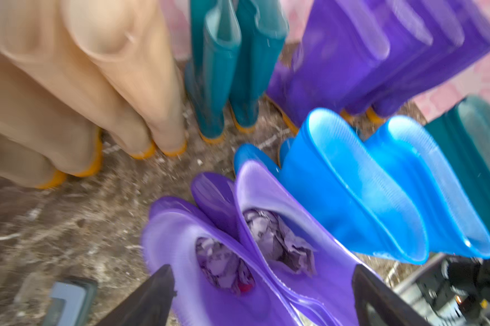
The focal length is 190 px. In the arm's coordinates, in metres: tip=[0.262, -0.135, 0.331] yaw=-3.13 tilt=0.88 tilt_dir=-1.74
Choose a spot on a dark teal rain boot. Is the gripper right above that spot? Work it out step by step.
Dark teal rain boot: pixel (263, 22)
Going straight down, the gripper lands at: (248, 266)
Gap right in the image: about 0.011 m
Gap up in the image: about 0.248 m
Image right, in the arm's axes = (cos(yaw), sin(yaw)) = (cos(-3.13), sin(-3.13)) = (-1.000, -0.012)
Image up, in the arm's axes = (-sin(yaw), cos(yaw)) = (0.012, -1.000)
Move = gap right * image right + gap up * image up = 0.011 * (-1.000, -0.012) + 0.248 * (0.012, -1.000) = (-0.008, -0.248) m
Target = tip + move = (0.262, -0.135) + (-0.008, -0.248) = (0.254, -0.383) m
Distance to move = sqrt((-0.008)^2 + (-0.248)^2) = 0.248 m
Lined up (within 0.02 m)? 0.248 >= 0.02, so no
